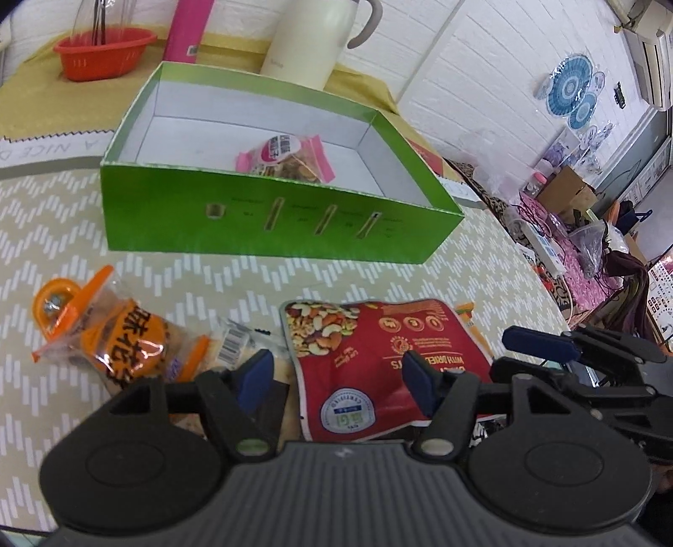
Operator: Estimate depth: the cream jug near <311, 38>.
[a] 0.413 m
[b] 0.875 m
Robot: a
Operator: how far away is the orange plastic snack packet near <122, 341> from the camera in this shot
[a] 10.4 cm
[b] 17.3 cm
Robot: a
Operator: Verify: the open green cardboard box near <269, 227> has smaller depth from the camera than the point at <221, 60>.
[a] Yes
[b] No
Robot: a
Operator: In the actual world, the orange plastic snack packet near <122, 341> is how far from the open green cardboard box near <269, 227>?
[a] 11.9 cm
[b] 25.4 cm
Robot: a
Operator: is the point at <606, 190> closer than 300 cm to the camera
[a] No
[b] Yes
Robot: b
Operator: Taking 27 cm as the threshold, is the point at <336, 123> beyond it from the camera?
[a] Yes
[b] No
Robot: a
